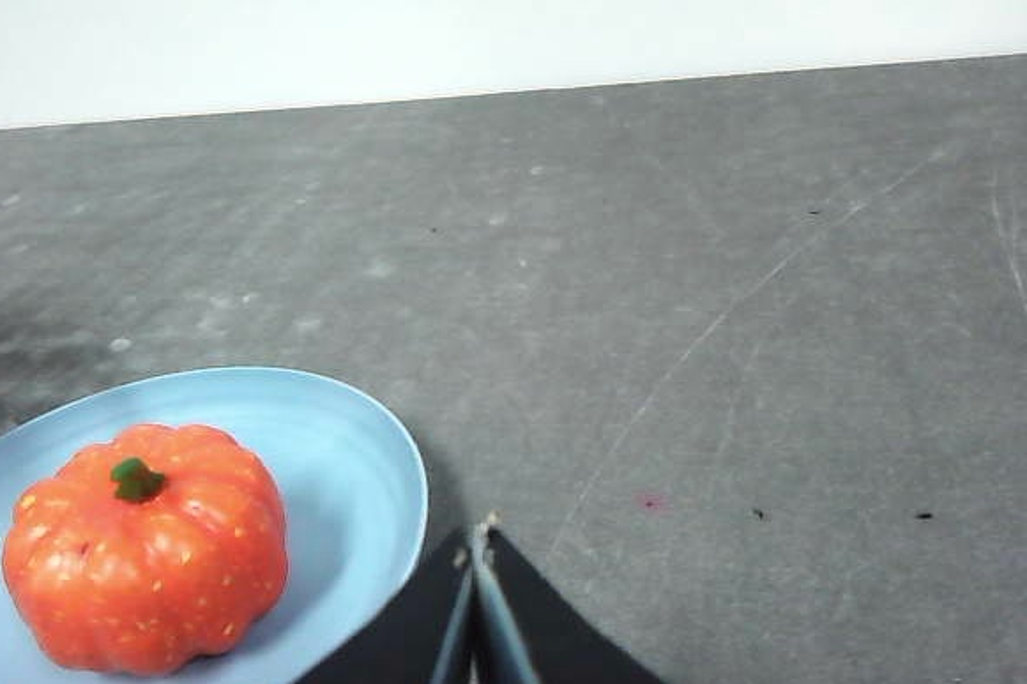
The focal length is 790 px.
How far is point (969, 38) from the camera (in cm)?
65.2
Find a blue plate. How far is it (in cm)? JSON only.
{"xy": [345, 465], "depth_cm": 31.8}
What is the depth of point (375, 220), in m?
0.530
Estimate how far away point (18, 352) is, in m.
0.436
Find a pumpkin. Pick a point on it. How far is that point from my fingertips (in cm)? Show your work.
Where the fingertips would meet: at (474, 547), depth ≈ 13.4 cm
Pumpkin: at (145, 555), depth ≈ 22.2 cm
Forward = object depth − fingertip depth = 22.2 − 13.4 = 8.8 cm
Right of the fingertips ≈ -9.1 cm
Down from the fingertips ≈ 1.9 cm
Straight-line distance = √(forward² + right² + down²) = √(8.8² + (-9.1)² + 1.9²) = 12.8 cm
